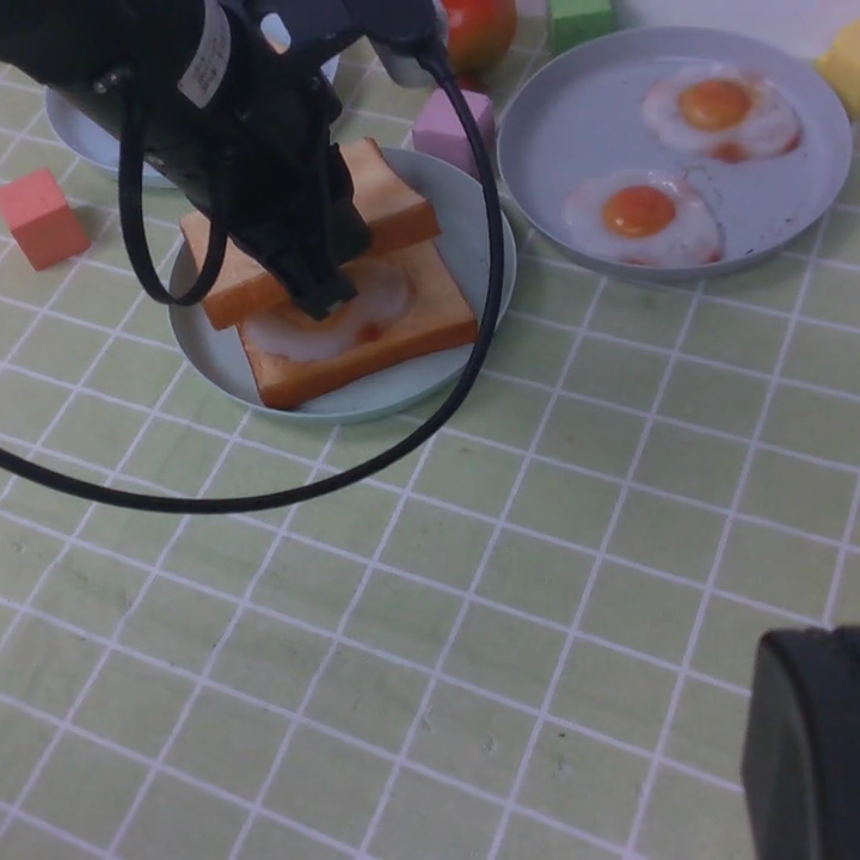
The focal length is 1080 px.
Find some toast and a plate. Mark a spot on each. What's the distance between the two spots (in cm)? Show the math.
Toast: pixel (405, 320), depth ≈ 54.8 cm
Plate: pixel (385, 392), depth ≈ 54.7 cm
Difference in the image plane ≈ 3.8 cm
Depth difference = 54.8 − 54.7 = 0.1 cm
Straight-line distance = √(difference in the image plane² + depth difference²) = √(3.8² + 0.1²) = 3.8 cm
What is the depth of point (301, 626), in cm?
48.7
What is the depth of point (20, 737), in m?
0.476
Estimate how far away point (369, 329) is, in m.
0.545
